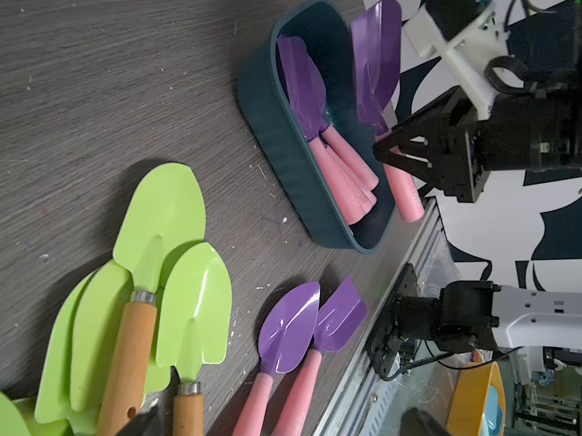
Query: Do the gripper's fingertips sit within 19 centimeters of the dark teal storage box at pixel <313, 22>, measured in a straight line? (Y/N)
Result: N
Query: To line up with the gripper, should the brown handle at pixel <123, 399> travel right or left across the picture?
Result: right
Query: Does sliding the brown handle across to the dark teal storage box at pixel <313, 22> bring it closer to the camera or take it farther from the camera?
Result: farther
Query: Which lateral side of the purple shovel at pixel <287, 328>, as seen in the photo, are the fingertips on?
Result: left
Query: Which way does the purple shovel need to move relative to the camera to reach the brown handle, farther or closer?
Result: closer
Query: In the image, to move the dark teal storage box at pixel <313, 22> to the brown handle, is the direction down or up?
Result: down
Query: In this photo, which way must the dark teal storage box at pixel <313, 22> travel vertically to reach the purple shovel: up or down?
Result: down
